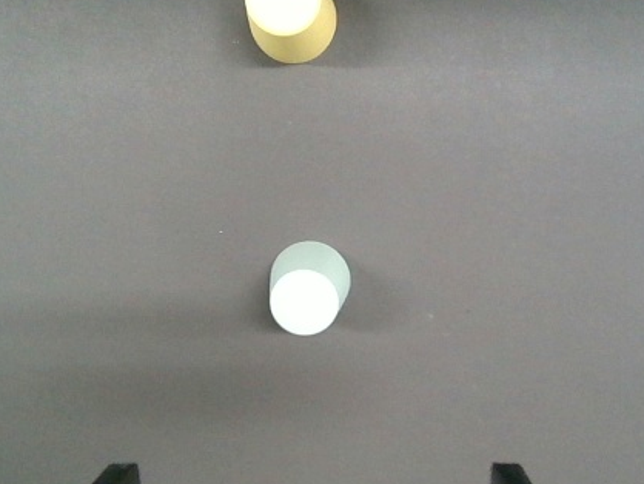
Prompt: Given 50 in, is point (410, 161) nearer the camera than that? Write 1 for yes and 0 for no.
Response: 1

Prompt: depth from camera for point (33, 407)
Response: 60.6 cm from the camera.

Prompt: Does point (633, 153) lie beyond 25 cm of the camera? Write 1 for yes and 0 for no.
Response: 1

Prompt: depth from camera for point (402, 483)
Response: That's 60.5 cm.

